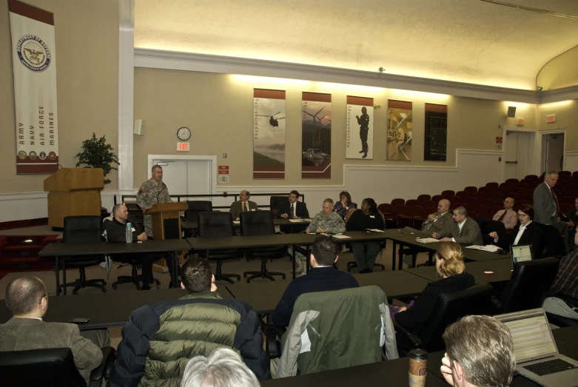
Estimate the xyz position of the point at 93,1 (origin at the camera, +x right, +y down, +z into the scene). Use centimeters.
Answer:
(-416, -410, 912)

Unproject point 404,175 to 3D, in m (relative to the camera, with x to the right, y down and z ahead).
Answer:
(3.44, -0.53, 12.76)

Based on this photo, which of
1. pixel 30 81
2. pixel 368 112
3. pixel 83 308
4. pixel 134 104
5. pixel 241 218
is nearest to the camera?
pixel 83 308

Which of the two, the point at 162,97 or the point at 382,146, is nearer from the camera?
the point at 162,97

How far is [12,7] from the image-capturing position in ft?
25.0

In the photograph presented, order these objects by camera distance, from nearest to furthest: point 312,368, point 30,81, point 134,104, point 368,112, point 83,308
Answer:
1. point 312,368
2. point 83,308
3. point 30,81
4. point 134,104
5. point 368,112

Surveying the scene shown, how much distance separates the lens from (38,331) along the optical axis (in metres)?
2.04

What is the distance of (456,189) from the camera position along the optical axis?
13.7 meters

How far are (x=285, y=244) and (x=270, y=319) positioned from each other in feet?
7.85

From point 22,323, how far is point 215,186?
8630 mm

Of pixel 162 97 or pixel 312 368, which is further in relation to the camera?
pixel 162 97

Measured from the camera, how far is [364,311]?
2.42 meters

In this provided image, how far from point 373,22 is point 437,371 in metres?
10.5

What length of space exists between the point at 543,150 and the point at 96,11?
1434 centimetres

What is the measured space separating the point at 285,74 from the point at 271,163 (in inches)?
90.5

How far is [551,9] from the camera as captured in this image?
439 inches

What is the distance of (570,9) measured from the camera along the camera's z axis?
1127cm

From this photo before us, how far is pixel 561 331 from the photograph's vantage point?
2529 mm

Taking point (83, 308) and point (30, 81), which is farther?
point (30, 81)

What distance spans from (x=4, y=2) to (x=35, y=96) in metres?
1.64

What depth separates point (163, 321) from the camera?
1875mm

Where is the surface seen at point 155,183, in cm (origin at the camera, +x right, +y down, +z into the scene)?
(-214, -17, 684)

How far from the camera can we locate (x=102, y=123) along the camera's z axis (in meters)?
9.42
